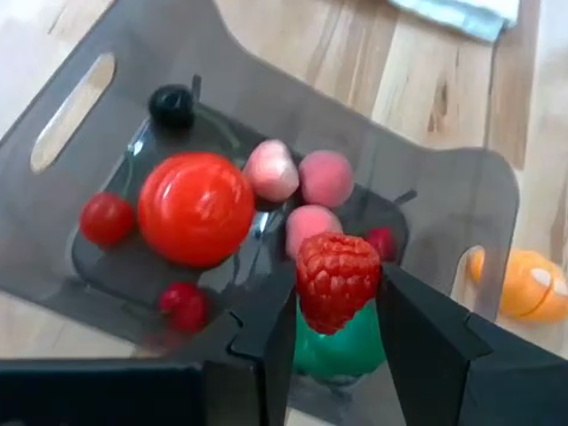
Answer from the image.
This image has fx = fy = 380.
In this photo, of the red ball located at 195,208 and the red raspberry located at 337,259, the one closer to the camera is the red raspberry.
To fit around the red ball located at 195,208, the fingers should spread 5.2 cm.
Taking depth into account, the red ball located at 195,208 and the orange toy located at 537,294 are 21.1 cm apart.
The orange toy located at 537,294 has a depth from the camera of 23.7 cm.
